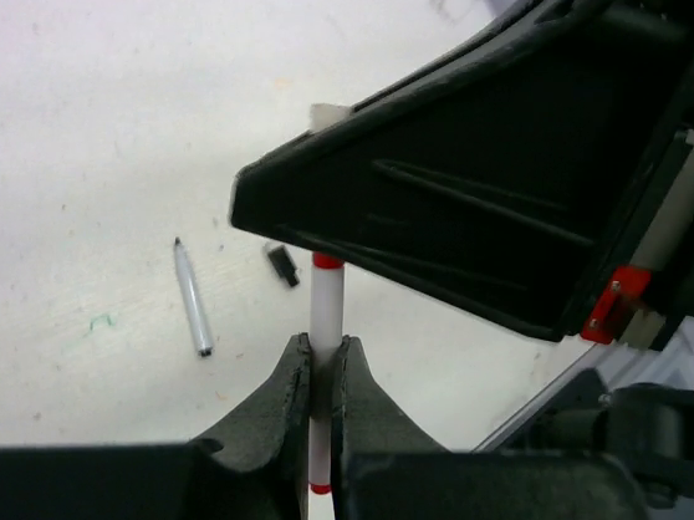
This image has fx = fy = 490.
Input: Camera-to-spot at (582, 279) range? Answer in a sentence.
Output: From the viewpoint of this photo, the spot at (582, 279) is 4.0 inches away.
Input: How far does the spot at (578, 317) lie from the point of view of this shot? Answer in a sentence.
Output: The range from the camera to the spot at (578, 317) is 4.1 inches.
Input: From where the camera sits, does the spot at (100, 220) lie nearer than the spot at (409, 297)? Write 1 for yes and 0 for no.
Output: 1
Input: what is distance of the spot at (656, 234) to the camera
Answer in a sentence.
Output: From where the picture was taken, the spot at (656, 234) is about 3.7 inches away.
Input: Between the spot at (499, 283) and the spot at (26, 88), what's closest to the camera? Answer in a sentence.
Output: The nearer to the camera, of the spot at (499, 283) and the spot at (26, 88), is the spot at (499, 283).
